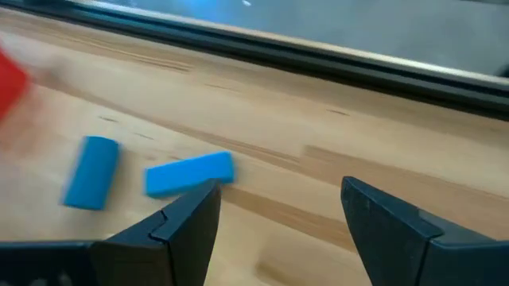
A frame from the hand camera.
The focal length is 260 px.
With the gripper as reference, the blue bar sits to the left.
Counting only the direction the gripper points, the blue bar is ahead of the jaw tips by 0.100 metres.
